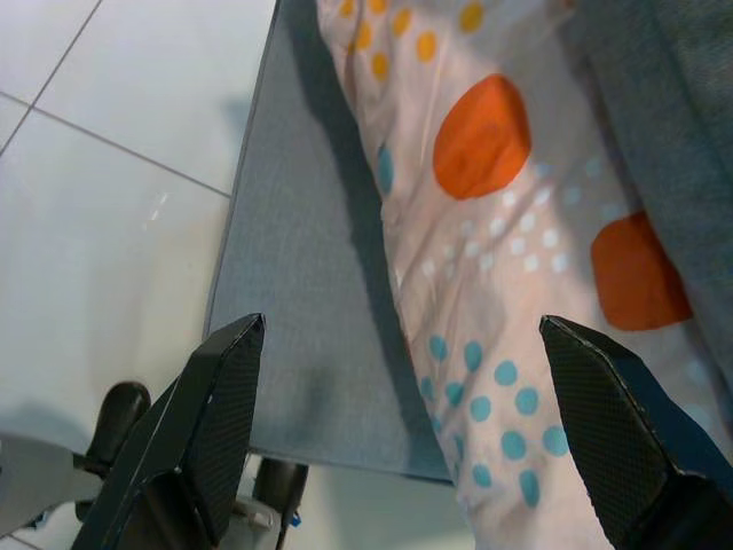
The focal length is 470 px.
Q1. What depth does the camera see the dotted fabric near x=494, y=264 at? (in millimeters) Return JSON.
A1. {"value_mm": 222}

Q2. How far is the spot at pixel x=124, y=259 from the dotted fabric near x=494, y=264? (in millimeters) Return JSON.
A2. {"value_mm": 652}

Q3. Is the spot at pixel x=630, y=471 or the spot at pixel x=401, y=418 the nearer one? Return JSON.
A3. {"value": "spot at pixel x=630, y=471"}

Q4. Quick one: depth of the spot at pixel x=641, y=108? (in millimeters) Return JSON.
A4. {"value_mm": 179}

